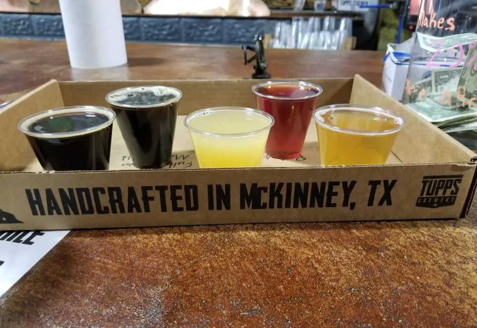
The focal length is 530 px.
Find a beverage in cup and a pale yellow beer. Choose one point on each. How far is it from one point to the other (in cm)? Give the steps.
Beverage in cup: at (70, 137), depth: about 38.6 cm
Pale yellow beer: at (356, 134), depth: about 40.6 cm
Offset across the image: about 21.3 cm
Depth offset = 40.6 - 38.6 = 2.0 cm
Distance = sqrt(offset across the image^2 + depth offset^2) = sqrt(21.3^2 + 2.0^2) = 21.4 cm
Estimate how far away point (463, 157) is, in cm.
37.2
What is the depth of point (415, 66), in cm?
54.8
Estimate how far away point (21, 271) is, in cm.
33.9
